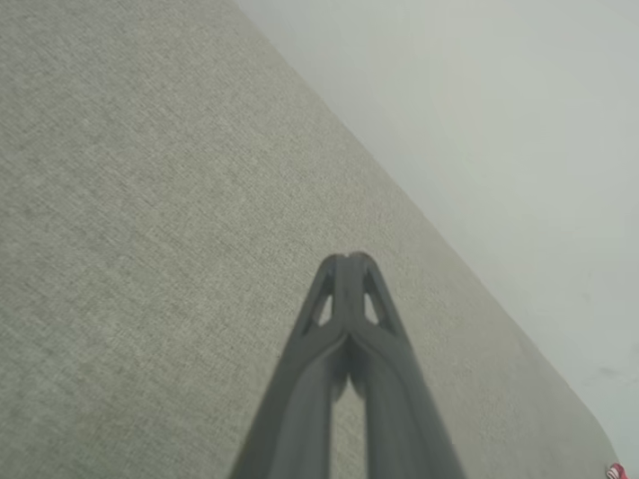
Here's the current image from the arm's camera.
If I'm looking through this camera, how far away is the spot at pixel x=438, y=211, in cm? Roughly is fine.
around 69 cm
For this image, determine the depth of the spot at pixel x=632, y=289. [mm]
around 695 mm
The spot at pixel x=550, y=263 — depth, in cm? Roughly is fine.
around 70 cm
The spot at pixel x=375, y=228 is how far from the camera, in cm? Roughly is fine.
around 36 cm
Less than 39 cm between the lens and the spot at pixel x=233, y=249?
yes
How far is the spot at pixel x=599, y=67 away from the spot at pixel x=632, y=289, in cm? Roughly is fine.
around 40 cm
